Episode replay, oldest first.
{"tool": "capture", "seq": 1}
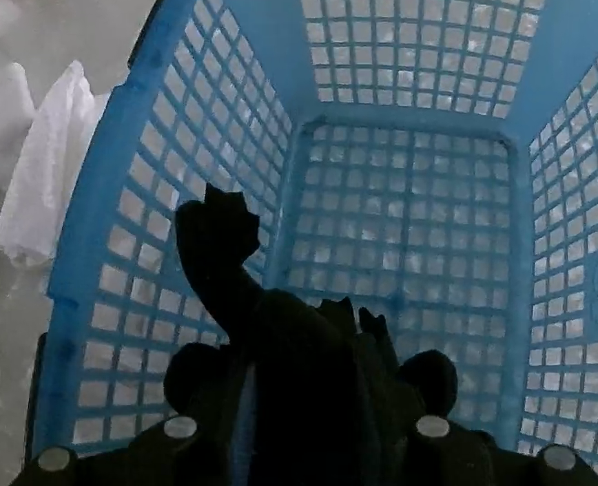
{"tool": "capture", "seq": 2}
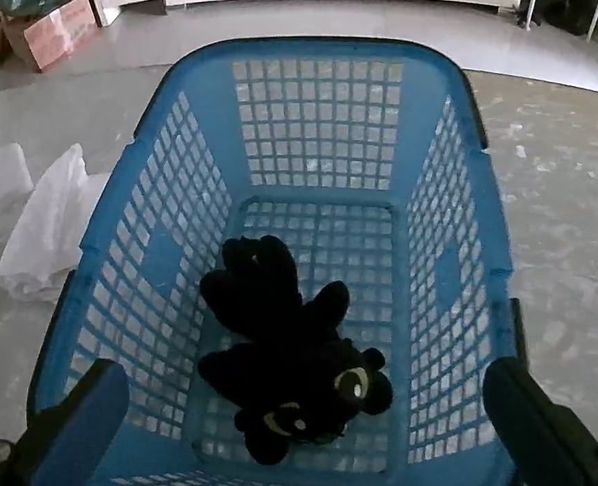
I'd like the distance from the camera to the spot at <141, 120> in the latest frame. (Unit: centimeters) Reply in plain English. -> Approximately 20.8 cm.
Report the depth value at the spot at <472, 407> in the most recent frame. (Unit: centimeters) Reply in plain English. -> 14.9 cm or so.
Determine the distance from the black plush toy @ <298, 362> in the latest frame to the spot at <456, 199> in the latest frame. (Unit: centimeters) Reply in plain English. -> Roughly 11.4 cm.
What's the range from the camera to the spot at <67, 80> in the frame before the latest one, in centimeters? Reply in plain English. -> The spot at <67, 80> in the frame before the latest one sits about 22.4 cm away.
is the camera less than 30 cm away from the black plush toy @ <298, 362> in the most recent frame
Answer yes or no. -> Yes
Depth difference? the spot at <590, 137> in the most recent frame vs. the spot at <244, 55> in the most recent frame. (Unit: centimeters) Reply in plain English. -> 11.6 cm, approximately.
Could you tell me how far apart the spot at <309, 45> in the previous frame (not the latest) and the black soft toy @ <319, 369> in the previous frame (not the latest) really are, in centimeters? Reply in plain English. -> Looks like 14.7 cm.
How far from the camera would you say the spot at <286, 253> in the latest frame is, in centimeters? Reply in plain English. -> Approximately 25.1 cm.
